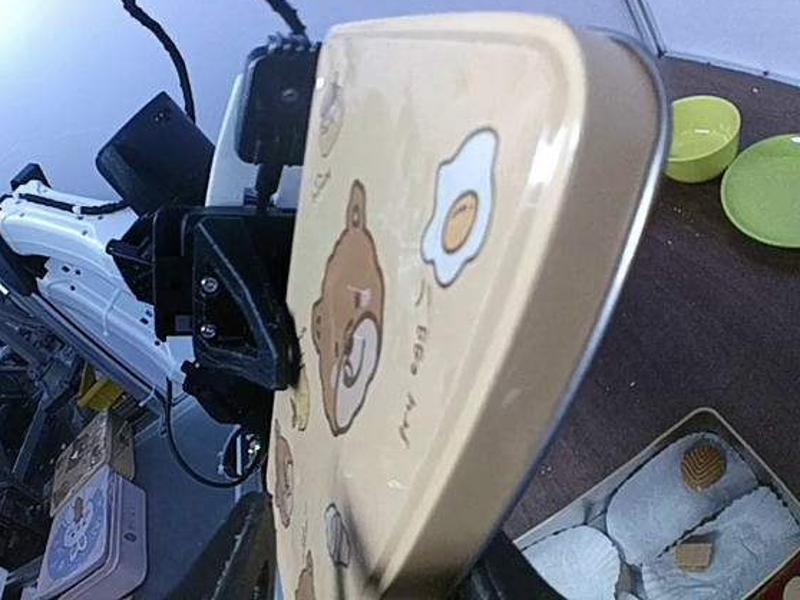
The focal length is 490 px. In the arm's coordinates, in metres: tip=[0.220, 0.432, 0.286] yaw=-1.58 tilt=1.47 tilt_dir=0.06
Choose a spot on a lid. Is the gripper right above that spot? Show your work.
Lid: at (486, 149)
Spot straight below the gripper: (356, 513)
Error right in the image ≈ 0.057 m
Error up in the image ≈ 0.004 m
Image right, in the arm's axes = (cos(yaw), sin(yaw)) = (cos(-1.58), sin(-1.58)) = (-0.009, -1.000)
Image up, in the arm's axes = (-sin(yaw), cos(yaw)) = (1.000, -0.009)
Move = error right · image right + error up · image up = 0.057 · (-0.009, -1.000) + 0.004 · (1.000, -0.009) = (0.003, -0.057) m
New position = tip + move = (0.220, 0.432) + (0.003, -0.057) = (0.223, 0.375) m
Distance to move = √(0.003² + (-0.057)²) = 0.057 m
Lined up (within 0.02 m)? 0.057 ≥ 0.02, so no
